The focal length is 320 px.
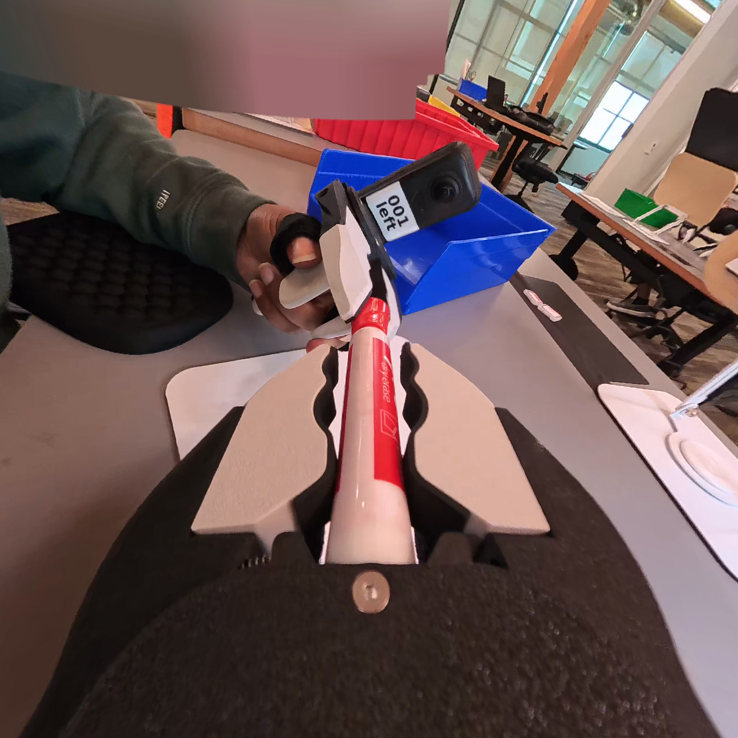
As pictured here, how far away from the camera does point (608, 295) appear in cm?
296.6

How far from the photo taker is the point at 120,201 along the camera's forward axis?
0.873ft

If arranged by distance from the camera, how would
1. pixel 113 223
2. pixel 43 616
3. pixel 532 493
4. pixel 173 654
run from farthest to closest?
pixel 113 223 > pixel 43 616 > pixel 532 493 > pixel 173 654

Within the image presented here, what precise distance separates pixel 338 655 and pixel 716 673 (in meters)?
0.332

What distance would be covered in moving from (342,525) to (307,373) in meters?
0.055

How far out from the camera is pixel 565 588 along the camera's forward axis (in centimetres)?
5.3

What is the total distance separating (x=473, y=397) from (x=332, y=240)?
0.355 feet

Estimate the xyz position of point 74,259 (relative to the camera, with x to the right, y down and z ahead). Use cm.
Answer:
(-23.7, -8.8, 25.8)

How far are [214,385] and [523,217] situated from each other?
501 millimetres

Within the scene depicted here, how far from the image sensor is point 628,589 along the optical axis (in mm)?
53

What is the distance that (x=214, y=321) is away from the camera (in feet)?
0.913

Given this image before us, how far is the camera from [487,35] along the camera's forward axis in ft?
16.329

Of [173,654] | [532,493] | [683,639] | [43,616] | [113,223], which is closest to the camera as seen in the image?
[173,654]

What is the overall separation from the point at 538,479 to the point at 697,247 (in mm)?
2546

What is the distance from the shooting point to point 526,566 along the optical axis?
0.056 metres

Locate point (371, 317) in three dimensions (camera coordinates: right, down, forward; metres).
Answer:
(0.001, -0.023, 0.143)

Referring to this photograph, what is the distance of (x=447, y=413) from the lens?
0.297ft

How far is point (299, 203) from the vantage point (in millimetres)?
500

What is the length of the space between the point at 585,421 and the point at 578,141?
21.786ft

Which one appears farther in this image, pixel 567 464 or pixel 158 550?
pixel 567 464

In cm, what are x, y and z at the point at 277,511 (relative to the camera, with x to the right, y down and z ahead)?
(-1.9, 2.9, 6.5)

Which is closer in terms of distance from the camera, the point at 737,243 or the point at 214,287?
the point at 214,287

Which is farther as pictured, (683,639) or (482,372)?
(482,372)
